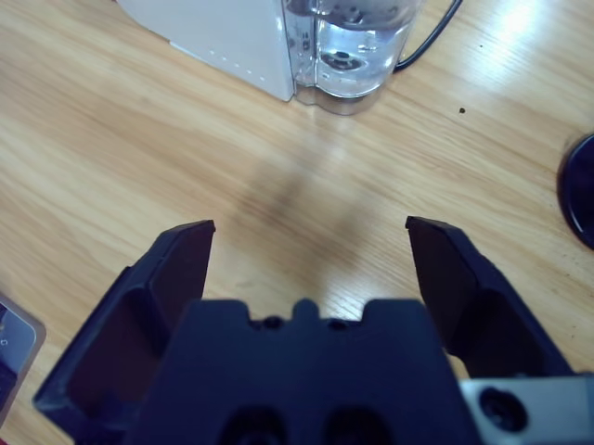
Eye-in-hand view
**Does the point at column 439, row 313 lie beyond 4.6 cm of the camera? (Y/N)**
Y.

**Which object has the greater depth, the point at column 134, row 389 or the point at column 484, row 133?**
point at column 484, row 133

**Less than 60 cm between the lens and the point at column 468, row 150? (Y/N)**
Y.

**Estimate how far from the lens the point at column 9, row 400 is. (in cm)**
21.6

